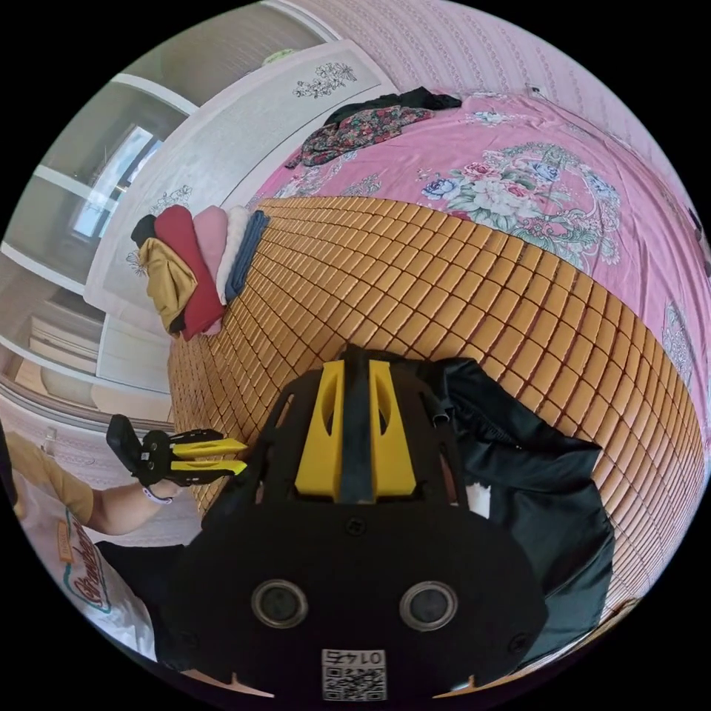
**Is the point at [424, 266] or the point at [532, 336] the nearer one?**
point at [532, 336]

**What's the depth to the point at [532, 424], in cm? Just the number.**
15.0

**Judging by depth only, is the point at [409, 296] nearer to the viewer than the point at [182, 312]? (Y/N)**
Y

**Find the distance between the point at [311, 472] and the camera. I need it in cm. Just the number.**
6.2

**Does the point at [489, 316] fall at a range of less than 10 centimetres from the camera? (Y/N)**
N

